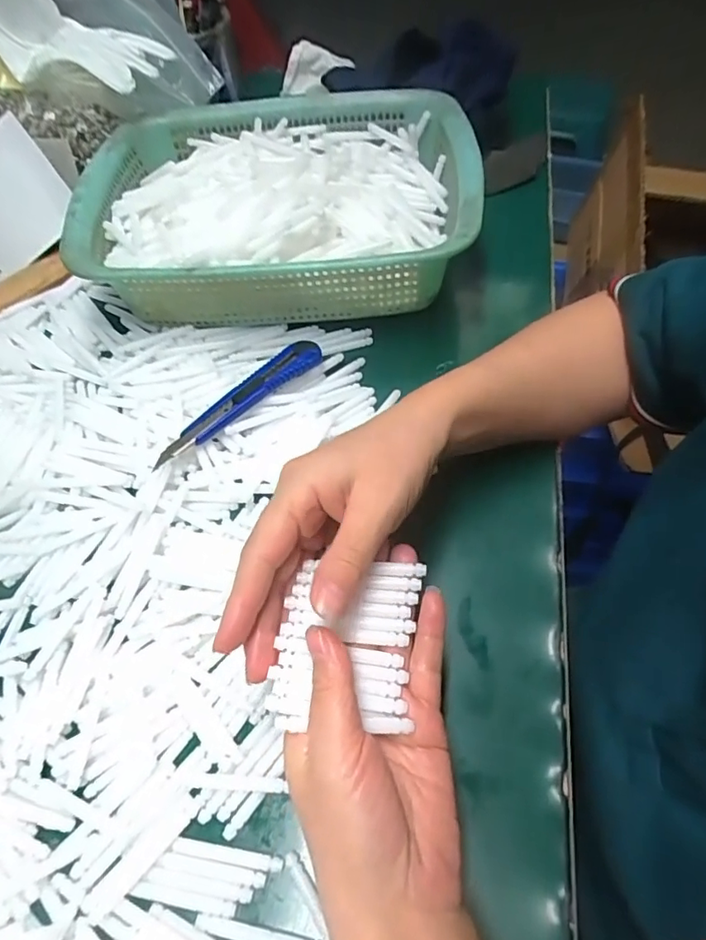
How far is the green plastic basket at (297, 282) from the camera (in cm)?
43.9
